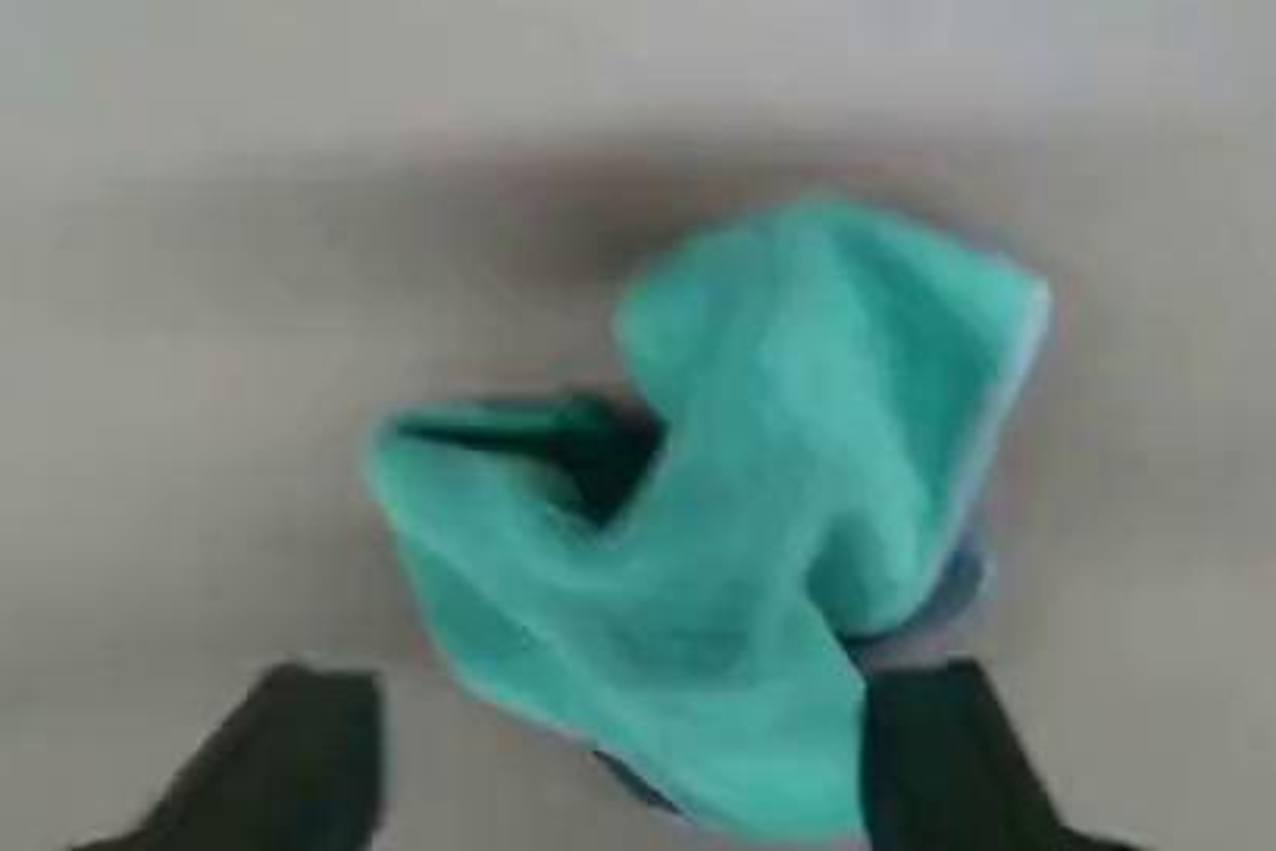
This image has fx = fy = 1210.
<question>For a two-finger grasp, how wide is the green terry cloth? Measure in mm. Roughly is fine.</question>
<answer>I'd put it at 95 mm.</answer>
